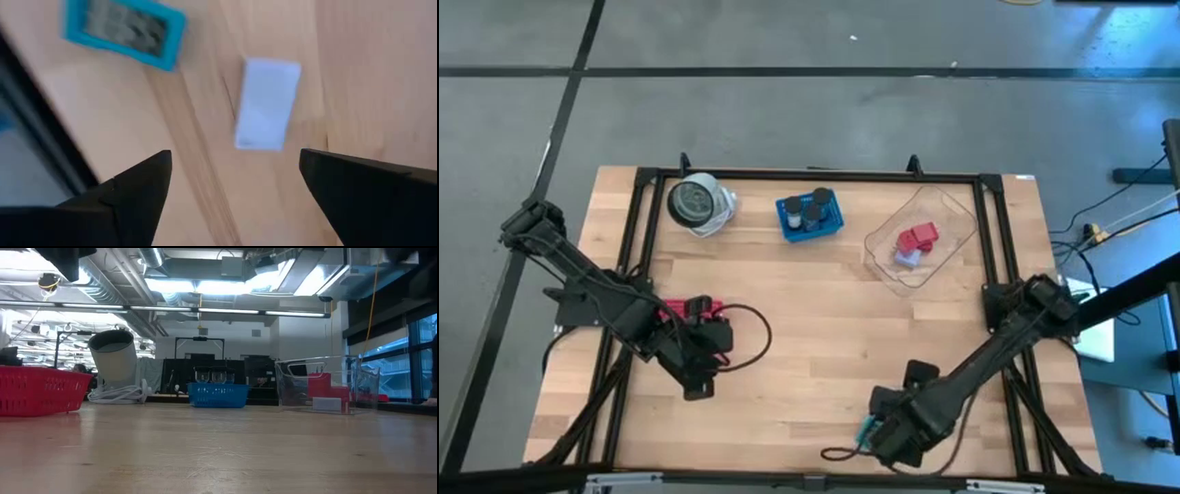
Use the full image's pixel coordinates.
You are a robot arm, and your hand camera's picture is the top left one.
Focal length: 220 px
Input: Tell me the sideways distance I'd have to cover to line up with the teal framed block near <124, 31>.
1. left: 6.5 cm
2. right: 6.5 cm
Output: 1
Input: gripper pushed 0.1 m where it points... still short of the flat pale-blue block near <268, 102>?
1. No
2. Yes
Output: 1
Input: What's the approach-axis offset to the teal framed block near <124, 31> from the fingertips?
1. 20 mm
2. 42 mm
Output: 2
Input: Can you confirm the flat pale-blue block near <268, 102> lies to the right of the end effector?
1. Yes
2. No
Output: 1
